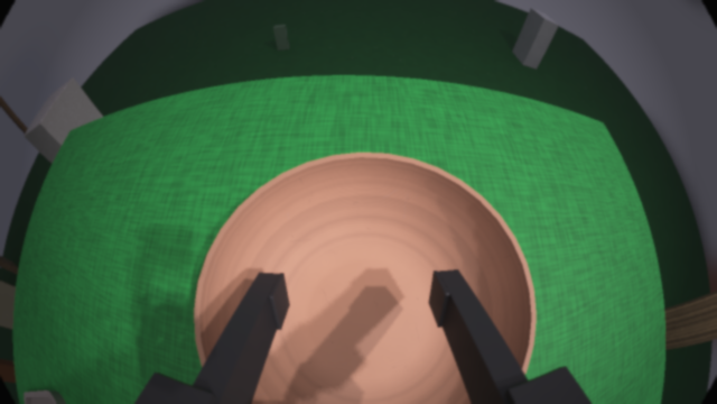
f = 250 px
Operator: how far away is the spot at (359, 70) from the camera in this shot
Robot: About 136.5 cm.
Operator: How much distance separates the camera from the bowl located at (365, 279)?
Robot: About 12.8 cm.
Operator: Find the depth of the spot at (81, 166).
Robot: About 16.8 cm.
Operator: Estimate the distance from the camera to the spot at (262, 40).
Robot: About 159.5 cm.
Operator: How far into the scene is the spot at (276, 250), counting from the camera?
Robot: About 12.3 cm.
Operator: Depth reading at the spot at (142, 134)?
Robot: About 18.4 cm.
Operator: How far apart, point to point, are the bowl located at (365, 279) and the spot at (262, 40)?
Robot: About 213.0 cm.
Operator: i need the depth for the spot at (523, 103)
Robot: About 21.0 cm.
